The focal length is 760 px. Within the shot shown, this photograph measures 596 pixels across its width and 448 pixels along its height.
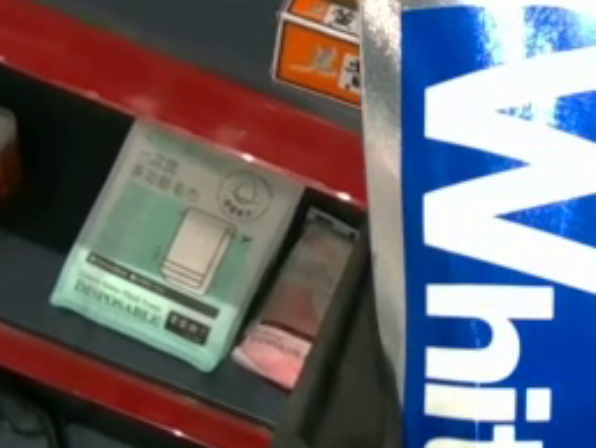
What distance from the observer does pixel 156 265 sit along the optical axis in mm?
778

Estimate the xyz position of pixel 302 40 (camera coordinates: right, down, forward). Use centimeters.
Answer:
(0.3, -9.5, 40.7)

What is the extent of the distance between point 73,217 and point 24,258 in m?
0.07

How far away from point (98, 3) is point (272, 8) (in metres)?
0.10

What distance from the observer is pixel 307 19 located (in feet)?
1.31

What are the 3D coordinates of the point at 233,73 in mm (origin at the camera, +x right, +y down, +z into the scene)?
(-34, -81, 428)

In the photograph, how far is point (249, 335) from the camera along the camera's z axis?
770 mm

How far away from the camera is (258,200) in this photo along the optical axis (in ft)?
2.55

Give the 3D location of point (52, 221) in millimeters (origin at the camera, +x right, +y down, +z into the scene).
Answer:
(-259, -1, 870)

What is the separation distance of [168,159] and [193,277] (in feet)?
0.39

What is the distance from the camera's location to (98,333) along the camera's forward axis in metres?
0.79

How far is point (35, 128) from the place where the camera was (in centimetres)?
93.3

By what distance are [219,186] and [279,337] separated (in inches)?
6.35

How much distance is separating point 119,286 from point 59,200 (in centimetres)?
15.9

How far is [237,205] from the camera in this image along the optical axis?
778mm

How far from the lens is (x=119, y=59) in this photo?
438 millimetres

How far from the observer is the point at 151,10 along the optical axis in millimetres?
452
